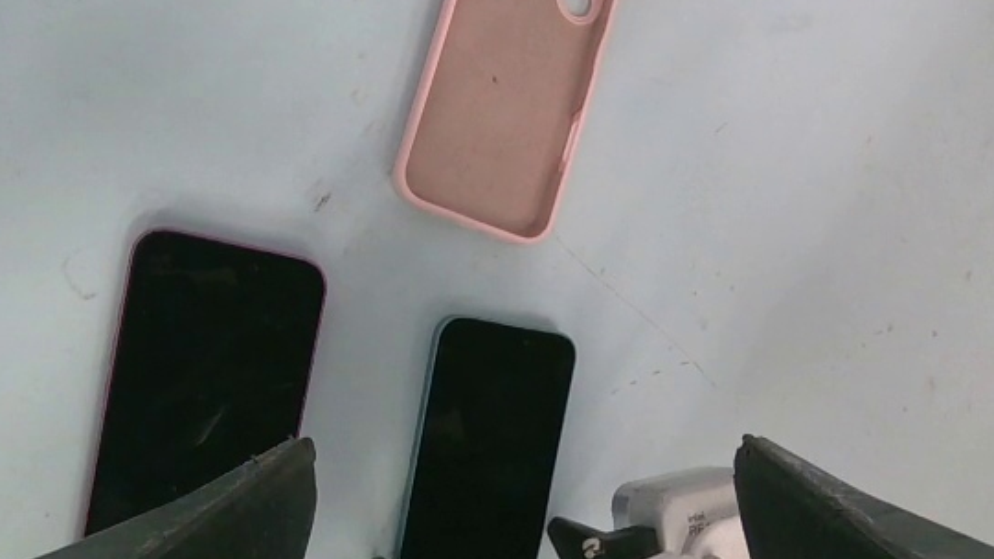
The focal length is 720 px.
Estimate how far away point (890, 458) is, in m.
0.48
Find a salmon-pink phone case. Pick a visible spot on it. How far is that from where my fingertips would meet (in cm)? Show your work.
Where the fingertips would meet: pixel (524, 446), depth ≈ 14.9 cm
Salmon-pink phone case: pixel (500, 103), depth ≈ 32.1 cm
Ahead = object depth - fingertip depth = 32.1 - 14.9 = 17.2 cm
Right of the fingertips ≈ -1.3 cm
Down from the fingertips ≈ -13.2 cm
Distance = √(ahead² + right² + down²) = √(17.2² + (-1.3)² + (-13.2)²) = 21.7 cm
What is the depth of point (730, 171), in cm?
38.7
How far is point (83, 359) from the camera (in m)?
0.26
